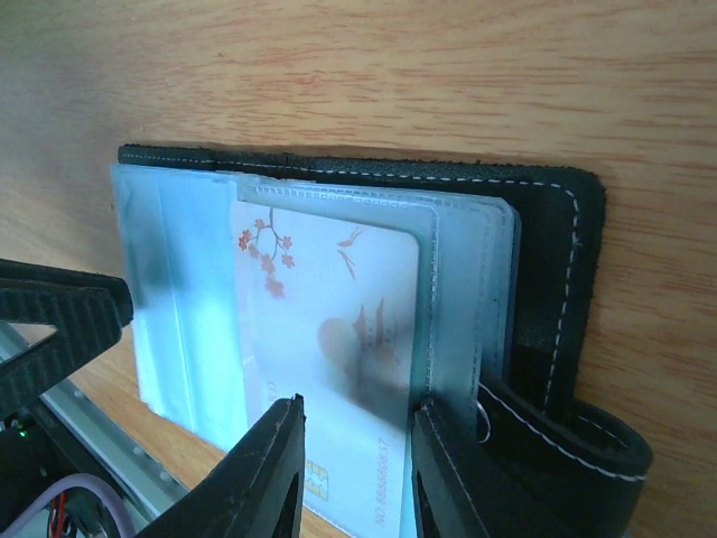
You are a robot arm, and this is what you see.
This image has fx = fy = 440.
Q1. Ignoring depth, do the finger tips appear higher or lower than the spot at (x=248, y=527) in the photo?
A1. higher

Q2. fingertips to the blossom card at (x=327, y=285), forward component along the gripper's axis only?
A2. 0.015 m

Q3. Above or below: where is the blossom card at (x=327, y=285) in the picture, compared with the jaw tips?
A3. above

